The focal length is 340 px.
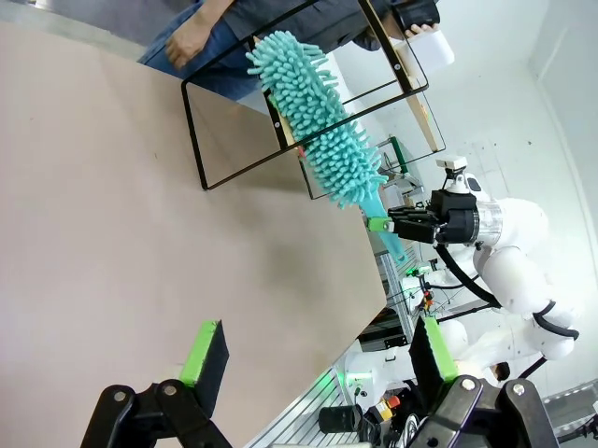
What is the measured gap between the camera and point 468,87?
3.454 metres

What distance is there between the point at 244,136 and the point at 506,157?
3638 millimetres

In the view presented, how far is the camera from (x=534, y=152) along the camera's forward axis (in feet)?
10.223

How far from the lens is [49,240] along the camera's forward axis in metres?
0.278

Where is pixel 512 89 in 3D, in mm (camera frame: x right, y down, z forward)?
(2437, -1799, 3176)

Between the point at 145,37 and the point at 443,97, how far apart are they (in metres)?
3.339

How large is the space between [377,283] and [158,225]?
967 millimetres

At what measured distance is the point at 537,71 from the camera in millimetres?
2876

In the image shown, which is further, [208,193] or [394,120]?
[394,120]

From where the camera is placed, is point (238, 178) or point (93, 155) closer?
point (93, 155)

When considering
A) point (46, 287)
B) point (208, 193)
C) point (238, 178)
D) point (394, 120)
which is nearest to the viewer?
point (46, 287)

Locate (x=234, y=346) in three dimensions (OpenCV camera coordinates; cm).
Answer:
(-10.6, 15.8, 48.2)

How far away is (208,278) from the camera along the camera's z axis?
48.3cm

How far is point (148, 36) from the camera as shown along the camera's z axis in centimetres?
177.2

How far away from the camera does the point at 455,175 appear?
19.52 inches

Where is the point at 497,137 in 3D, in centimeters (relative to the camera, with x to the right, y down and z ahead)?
(221.8, -120.3, 334.6)

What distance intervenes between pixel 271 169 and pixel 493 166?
352.0 centimetres

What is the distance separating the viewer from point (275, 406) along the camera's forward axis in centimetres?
50.9

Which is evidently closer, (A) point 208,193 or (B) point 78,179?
(B) point 78,179

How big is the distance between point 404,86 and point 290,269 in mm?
445

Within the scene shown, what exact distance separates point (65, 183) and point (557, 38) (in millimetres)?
3862

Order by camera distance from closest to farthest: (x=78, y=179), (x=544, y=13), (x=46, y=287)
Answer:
(x=46, y=287), (x=78, y=179), (x=544, y=13)

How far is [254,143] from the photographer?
729mm
